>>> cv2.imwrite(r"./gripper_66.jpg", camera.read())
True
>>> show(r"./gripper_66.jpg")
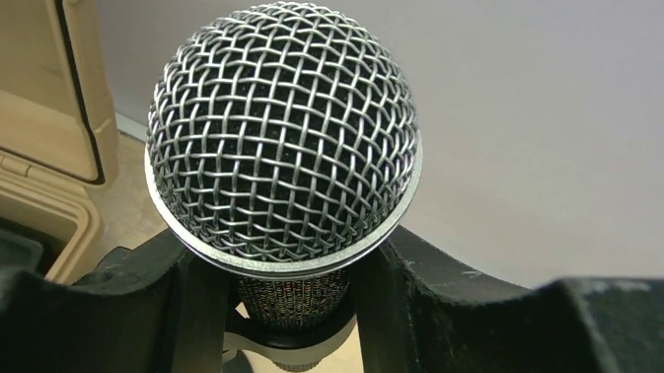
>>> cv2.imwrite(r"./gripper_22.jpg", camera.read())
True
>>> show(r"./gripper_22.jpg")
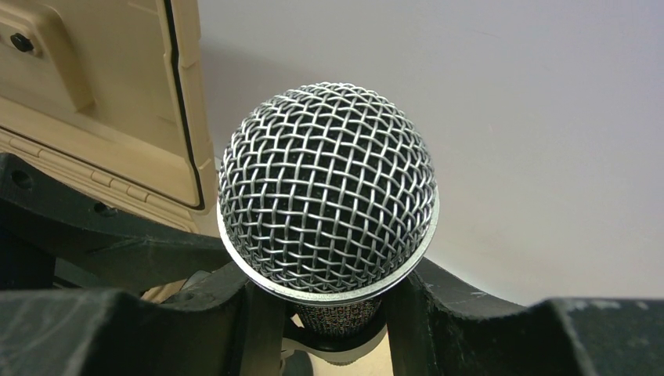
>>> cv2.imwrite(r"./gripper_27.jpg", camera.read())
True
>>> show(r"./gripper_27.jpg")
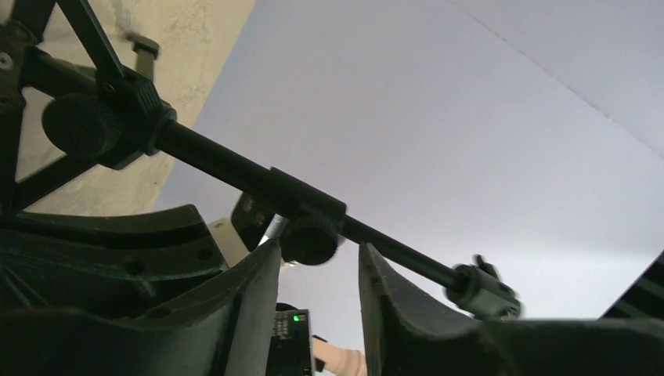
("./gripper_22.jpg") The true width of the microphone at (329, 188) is 2.2 in.
